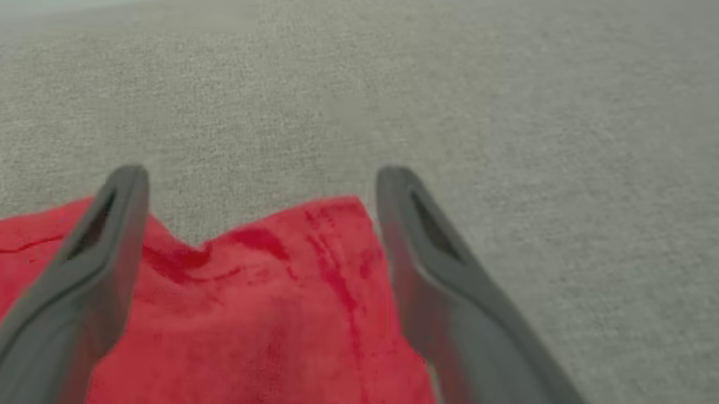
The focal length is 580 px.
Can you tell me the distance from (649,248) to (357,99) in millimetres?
120

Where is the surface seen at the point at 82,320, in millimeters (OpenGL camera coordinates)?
(-36, -16, -72)

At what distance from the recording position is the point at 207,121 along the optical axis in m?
0.242

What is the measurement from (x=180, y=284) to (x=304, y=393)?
4.8 cm

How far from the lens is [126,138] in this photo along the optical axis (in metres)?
0.233

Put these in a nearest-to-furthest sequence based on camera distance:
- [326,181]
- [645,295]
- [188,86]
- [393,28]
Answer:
[645,295]
[326,181]
[188,86]
[393,28]

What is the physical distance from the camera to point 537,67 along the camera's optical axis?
270 mm

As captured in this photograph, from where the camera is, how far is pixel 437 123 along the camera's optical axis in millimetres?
240

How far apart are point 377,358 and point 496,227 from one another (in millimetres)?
66

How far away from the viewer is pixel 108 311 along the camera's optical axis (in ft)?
0.262

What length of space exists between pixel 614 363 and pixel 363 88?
14.3cm

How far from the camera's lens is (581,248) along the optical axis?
0.198m

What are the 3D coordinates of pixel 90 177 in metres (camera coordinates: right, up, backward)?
(-0.107, 0.009, -0.216)

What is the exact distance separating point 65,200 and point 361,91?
133 mm

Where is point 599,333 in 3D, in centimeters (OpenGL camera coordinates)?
(6.5, -3.6, -17.7)

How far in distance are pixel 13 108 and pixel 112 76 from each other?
0.165ft

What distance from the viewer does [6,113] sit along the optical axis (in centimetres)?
25.0

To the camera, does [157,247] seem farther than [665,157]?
No

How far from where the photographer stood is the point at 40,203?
20.5cm

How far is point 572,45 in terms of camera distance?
0.284 m

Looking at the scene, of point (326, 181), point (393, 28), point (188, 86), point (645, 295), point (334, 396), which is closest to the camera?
point (334, 396)

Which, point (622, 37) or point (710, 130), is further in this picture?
point (622, 37)

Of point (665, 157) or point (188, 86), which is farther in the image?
point (188, 86)
